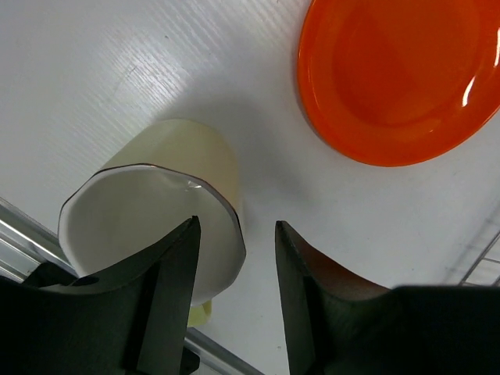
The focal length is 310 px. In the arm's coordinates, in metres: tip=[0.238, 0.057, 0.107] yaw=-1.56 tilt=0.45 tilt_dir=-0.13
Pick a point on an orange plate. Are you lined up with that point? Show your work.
Orange plate: at (400, 74)
Going straight down, the gripper lands at: (233, 158)
Gap right in the picture ≈ 0.116 m
Gap up in the picture ≈ 0.064 m
Picture right, in the arm's axes = (cos(yaw), sin(yaw)) = (cos(-1.56), sin(-1.56)) = (0.011, -1.000)
Picture up, in the arm's axes = (-sin(yaw), cos(yaw)) = (1.000, 0.011)
Move = gap right × picture right + gap up × picture up = 0.116 × (0.011, -1.000) + 0.064 × (1.000, 0.011) = (0.065, -0.115) m
Target = tip + move = (0.238, 0.057) + (0.065, -0.115) = (0.303, -0.058) m
Distance to move = √(0.065² + (-0.115)²) = 0.132 m
Lined up (within 0.02 m)? 0.132 ≥ 0.02, so no
